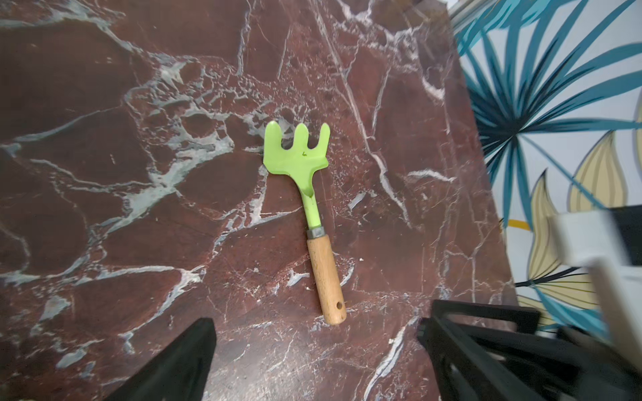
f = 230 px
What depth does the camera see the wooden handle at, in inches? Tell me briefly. 9 inches from the camera.
